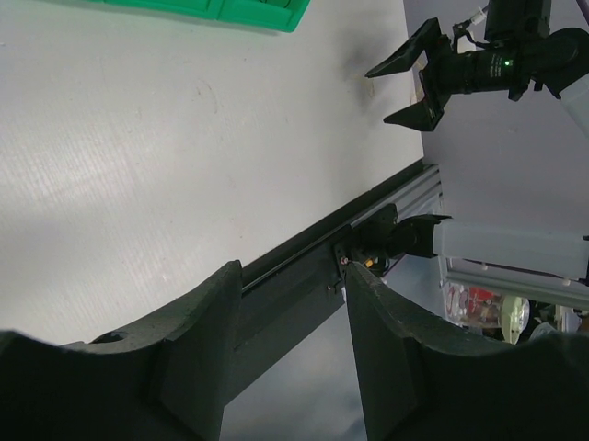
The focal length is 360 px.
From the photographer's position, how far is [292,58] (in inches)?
20.61

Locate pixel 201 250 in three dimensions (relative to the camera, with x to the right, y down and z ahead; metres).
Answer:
(-0.120, 0.030, 0.453)

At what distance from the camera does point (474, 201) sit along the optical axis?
83.6cm

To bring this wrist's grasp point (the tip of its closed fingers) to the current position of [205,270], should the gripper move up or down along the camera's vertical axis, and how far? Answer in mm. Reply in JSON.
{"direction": "down", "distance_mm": 39}

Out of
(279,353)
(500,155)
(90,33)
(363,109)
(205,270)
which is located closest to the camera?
(90,33)

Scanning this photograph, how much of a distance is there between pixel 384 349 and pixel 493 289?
0.908 m

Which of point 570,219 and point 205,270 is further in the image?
point 570,219

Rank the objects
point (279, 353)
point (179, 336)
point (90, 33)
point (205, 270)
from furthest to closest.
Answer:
point (279, 353) > point (205, 270) > point (90, 33) > point (179, 336)

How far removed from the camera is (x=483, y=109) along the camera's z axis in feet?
2.424

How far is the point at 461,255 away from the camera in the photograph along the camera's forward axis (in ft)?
1.738

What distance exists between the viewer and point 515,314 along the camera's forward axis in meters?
0.843

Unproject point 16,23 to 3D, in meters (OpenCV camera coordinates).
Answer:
(-0.243, -0.176, 0.310)

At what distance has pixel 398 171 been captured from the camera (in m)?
0.746

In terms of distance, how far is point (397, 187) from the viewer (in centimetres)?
75.2

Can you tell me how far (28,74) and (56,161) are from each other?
0.253 feet

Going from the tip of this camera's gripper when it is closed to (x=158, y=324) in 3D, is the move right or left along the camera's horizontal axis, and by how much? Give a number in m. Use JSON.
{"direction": "left", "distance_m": 0.030}

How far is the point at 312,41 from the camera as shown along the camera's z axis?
0.547 meters

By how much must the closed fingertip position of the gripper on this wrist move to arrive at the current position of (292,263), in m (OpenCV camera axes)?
(-0.006, 0.040, 0.409)

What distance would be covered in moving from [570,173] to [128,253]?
77.6 cm

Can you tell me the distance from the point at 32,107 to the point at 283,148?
301 millimetres

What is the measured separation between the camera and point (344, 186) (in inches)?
24.85

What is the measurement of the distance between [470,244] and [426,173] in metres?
0.341

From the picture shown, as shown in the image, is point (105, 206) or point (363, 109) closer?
point (105, 206)

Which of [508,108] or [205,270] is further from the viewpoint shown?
[508,108]

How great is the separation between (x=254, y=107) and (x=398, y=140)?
363 mm

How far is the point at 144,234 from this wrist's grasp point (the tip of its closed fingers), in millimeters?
304

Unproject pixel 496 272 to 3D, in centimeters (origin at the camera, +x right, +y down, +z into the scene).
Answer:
(47.7, 11.1, 85.7)
